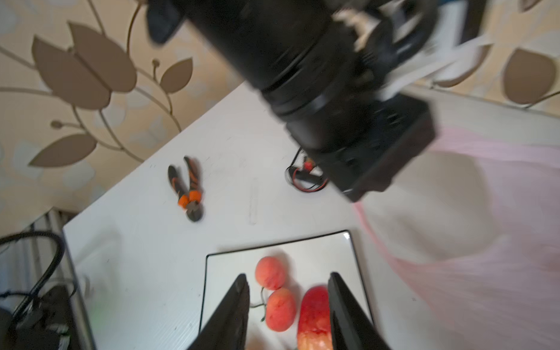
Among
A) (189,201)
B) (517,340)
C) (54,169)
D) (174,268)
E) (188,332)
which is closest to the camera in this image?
(517,340)

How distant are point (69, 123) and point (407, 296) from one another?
0.705m

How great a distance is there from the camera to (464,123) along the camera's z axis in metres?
0.356

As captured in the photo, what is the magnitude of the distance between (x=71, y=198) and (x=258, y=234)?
0.519 m

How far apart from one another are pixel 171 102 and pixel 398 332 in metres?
0.687

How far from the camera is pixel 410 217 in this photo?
0.946 feet

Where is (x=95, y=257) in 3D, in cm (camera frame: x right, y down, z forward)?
(-34.4, 14.3, 39.3)

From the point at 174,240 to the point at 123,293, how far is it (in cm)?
9.8

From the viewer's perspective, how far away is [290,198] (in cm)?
35.8

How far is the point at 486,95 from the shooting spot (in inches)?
15.41

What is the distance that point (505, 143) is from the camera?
316 millimetres

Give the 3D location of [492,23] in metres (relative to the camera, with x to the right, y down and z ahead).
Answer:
(0.369, -0.246, 0.325)

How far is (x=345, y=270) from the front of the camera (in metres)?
0.273

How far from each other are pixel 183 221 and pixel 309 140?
344mm

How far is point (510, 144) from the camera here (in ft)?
1.023

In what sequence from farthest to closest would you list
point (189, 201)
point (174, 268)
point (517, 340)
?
point (189, 201), point (174, 268), point (517, 340)

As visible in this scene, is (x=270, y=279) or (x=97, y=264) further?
(x=97, y=264)

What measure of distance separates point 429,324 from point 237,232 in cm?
27.8

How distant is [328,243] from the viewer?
287 mm

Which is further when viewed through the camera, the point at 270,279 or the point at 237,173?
the point at 237,173

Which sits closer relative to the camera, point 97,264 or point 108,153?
point 97,264

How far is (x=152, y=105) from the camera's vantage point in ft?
1.849

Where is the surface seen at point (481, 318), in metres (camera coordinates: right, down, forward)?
(0.221, 0.147, 0.215)
